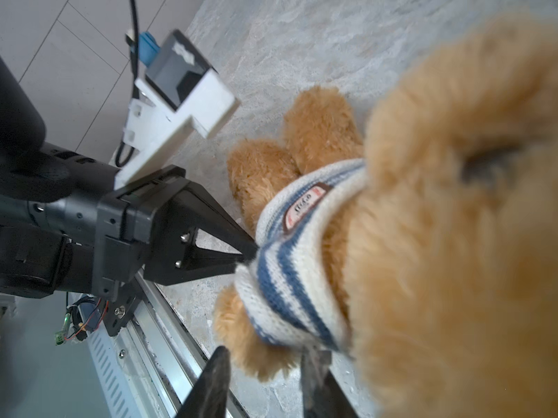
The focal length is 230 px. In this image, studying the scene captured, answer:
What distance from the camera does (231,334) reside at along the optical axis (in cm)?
9.8

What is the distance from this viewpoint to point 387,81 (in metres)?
0.254

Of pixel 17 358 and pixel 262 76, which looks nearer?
pixel 262 76

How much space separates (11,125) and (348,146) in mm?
203

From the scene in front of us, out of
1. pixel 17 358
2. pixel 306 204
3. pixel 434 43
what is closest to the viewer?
pixel 306 204

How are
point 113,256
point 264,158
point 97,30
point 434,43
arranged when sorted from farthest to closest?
point 97,30, point 434,43, point 264,158, point 113,256

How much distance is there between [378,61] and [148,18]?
1.806 feet

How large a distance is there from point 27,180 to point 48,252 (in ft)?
0.653

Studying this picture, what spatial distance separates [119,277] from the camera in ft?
0.425

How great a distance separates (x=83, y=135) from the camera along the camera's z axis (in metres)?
0.514

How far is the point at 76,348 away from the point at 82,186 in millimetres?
341

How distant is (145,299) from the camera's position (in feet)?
0.995

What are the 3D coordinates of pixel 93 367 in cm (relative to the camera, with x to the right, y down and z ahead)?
(-25.9, 20.7, 29.5)

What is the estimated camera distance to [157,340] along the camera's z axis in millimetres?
268

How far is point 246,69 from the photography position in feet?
1.241

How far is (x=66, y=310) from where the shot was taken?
0.342 m

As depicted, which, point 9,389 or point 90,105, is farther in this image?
point 90,105

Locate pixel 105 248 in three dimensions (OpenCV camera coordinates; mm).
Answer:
(-97, 21, 123)

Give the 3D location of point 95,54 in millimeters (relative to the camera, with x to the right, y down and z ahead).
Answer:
(-392, -307, 493)

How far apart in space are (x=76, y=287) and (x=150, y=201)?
11.30 inches

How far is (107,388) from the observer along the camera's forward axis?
0.888 ft

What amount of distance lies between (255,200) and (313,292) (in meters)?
0.129

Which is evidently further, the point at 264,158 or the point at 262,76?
the point at 262,76
